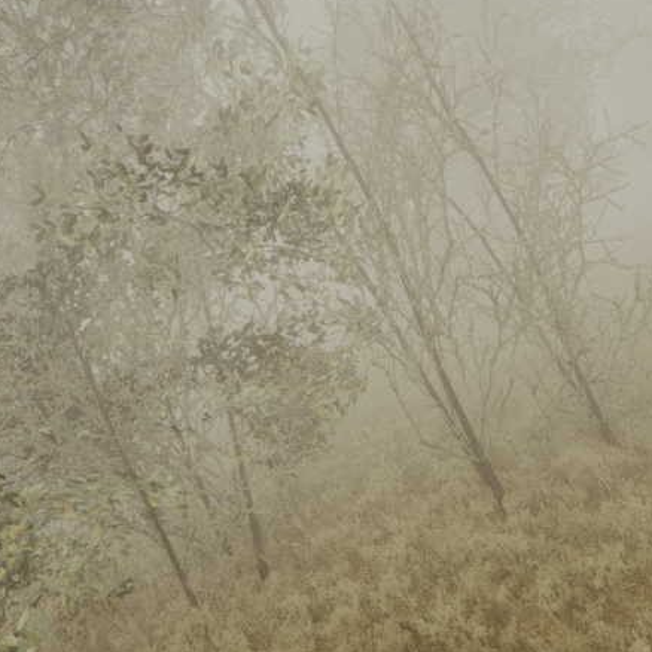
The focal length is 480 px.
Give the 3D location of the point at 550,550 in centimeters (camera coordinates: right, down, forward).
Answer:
(254, 257, 600)

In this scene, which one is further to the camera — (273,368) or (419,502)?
(273,368)

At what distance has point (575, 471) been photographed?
7.12 metres

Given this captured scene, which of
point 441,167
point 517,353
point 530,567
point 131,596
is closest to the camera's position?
point 530,567

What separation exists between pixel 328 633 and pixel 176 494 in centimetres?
235

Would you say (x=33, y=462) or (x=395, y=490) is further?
(x=395, y=490)

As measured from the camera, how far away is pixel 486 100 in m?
17.6

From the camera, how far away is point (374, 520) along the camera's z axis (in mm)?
8401

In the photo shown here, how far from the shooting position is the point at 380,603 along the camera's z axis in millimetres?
5894

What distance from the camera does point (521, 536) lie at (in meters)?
6.25

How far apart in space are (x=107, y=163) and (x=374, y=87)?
4.43 meters

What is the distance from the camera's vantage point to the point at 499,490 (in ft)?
24.5

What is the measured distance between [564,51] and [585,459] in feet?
51.7

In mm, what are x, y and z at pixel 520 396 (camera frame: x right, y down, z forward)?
(4182, 1506, 11121)

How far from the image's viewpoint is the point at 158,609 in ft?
25.0

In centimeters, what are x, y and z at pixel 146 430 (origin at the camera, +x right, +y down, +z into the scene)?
(-296, 169, 760)

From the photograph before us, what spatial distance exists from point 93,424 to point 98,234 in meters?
3.10

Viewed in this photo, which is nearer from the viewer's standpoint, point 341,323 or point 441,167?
point 441,167

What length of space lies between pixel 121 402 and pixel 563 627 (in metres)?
6.72

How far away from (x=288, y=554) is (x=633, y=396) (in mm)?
6366

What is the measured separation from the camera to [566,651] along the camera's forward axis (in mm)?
4632

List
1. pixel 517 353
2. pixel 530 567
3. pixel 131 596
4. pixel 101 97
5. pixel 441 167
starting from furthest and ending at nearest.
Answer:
pixel 517 353 → pixel 101 97 → pixel 131 596 → pixel 441 167 → pixel 530 567

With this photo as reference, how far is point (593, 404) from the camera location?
25.3ft
